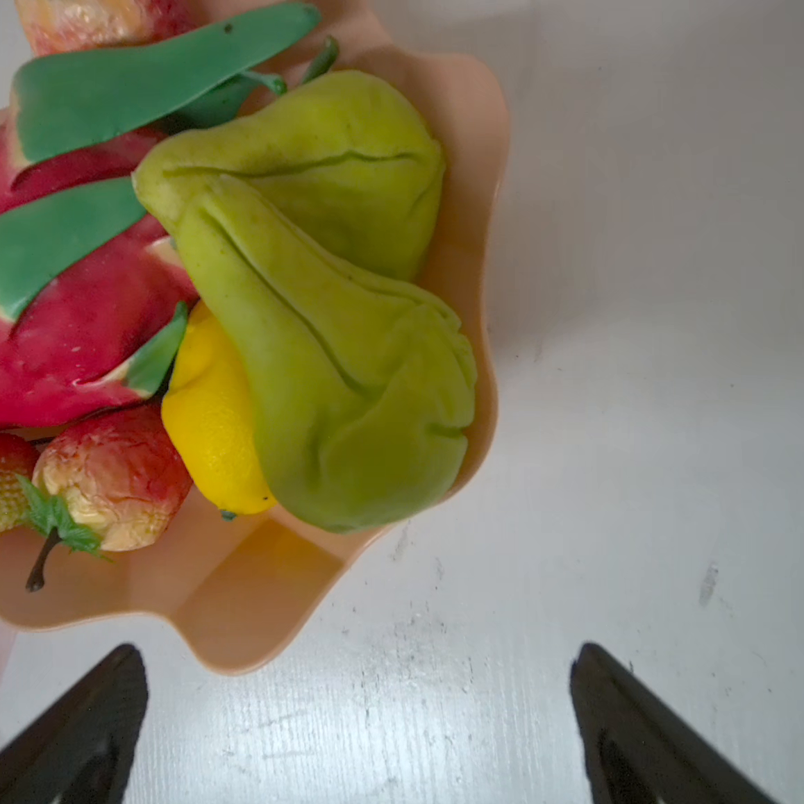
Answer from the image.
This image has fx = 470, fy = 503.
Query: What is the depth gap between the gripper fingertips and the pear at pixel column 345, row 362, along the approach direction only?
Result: 3.6 centimetres.
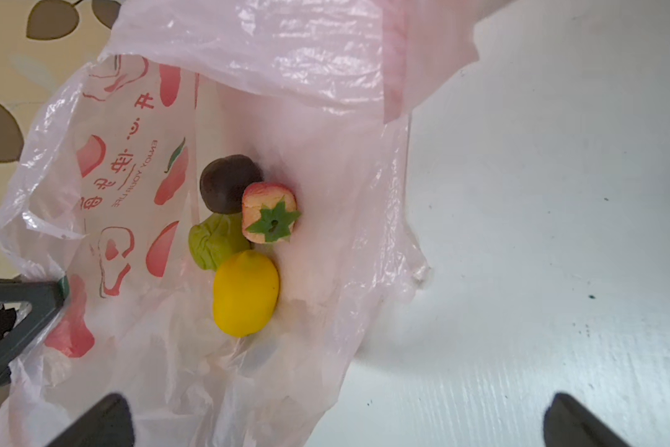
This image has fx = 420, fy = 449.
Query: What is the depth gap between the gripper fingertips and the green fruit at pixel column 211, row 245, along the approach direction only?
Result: 30.6 centimetres.
